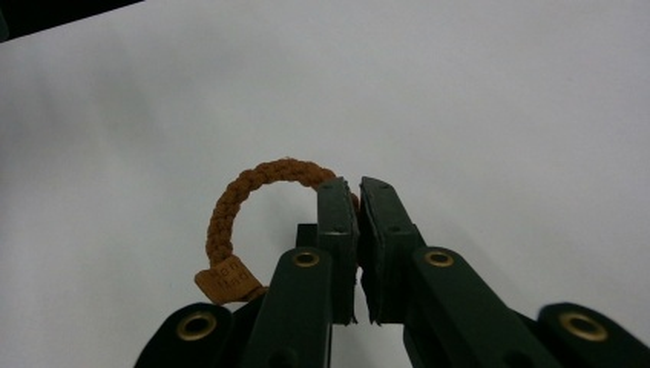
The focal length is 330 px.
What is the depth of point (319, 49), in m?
0.22
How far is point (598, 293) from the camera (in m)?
0.13
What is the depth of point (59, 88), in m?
0.21
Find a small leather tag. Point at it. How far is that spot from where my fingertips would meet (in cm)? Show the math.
Where the fingertips would meet: pixel (350, 203), depth ≈ 11.2 cm
Small leather tag: pixel (226, 282), depth ≈ 8.1 cm
Forward = object depth − fingertip depth = 8.1 − 11.2 = -3.1 cm
Right of the fingertips ≈ -3.3 cm
Down from the fingertips ≈ 1.8 cm
Straight-line distance = √(forward² + right² + down²) = √((-3.1)² + (-3.3)² + 1.8²) = 4.9 cm
